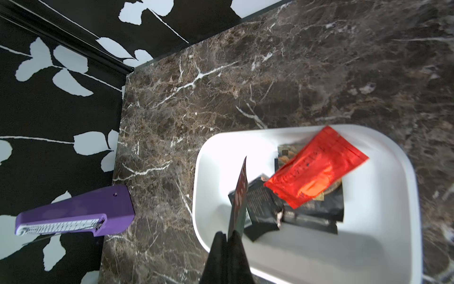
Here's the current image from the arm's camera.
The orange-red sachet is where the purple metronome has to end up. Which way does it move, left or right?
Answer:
Right.
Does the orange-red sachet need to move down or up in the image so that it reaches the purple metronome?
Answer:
Down.
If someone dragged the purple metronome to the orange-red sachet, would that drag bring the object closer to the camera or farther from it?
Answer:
Closer.
